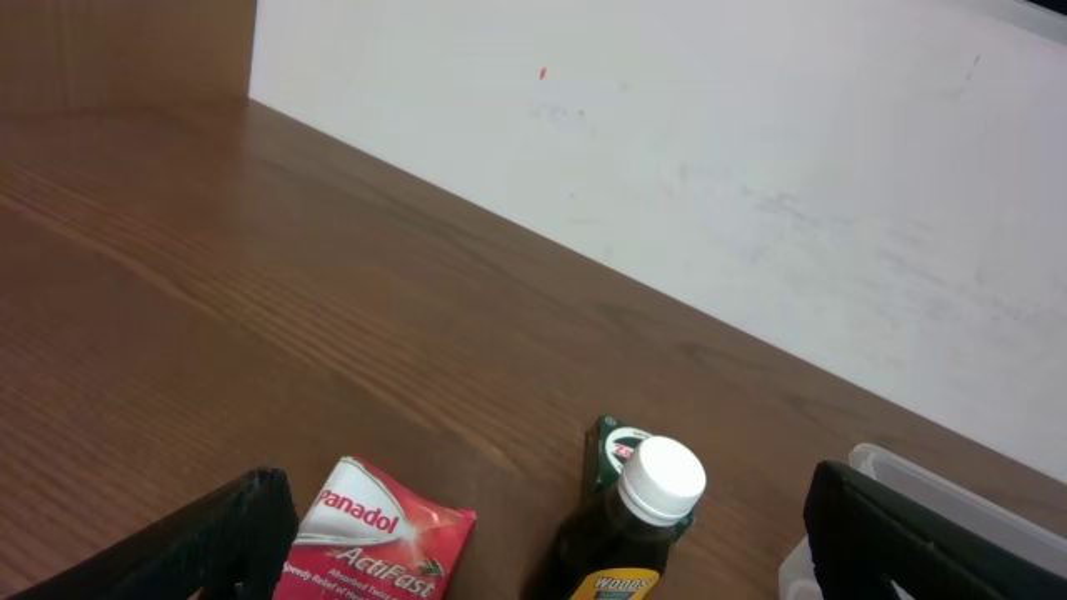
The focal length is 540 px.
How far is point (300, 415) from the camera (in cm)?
30.6
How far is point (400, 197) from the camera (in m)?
0.589
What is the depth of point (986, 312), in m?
0.529
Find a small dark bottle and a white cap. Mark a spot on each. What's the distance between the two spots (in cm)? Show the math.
Small dark bottle: pixel (606, 559), depth ≈ 21.7 cm
White cap: pixel (664, 480), depth ≈ 20.3 cm
Offset in the image plane ≈ 4.2 cm
Depth offset = 21.7 - 20.3 = 1.4 cm
Distance = √(offset in the image plane² + depth offset²) = √(4.2² + 1.4²) = 4.4 cm
